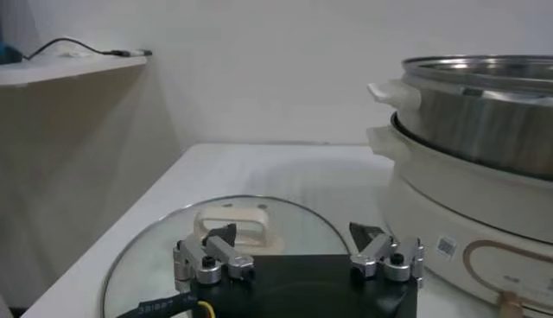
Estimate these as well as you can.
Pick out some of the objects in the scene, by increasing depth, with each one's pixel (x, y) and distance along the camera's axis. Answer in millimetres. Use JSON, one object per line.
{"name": "stainless steel steamer pot", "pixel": [496, 111], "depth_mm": 220}
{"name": "white electric cooker", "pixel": [486, 232], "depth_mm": 254}
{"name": "glass pot lid", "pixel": [143, 270], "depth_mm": 329}
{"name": "white wall shelf", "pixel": [41, 68], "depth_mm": 401}

